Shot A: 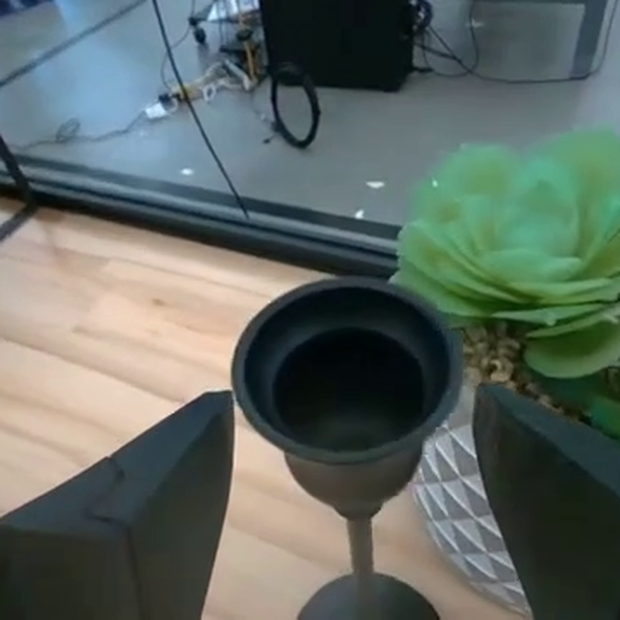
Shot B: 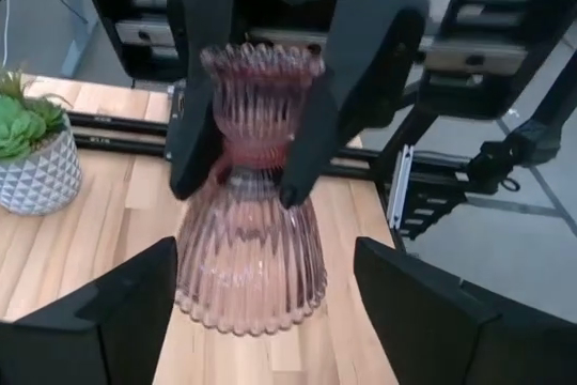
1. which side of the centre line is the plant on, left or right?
Left.
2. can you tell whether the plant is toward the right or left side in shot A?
Right.
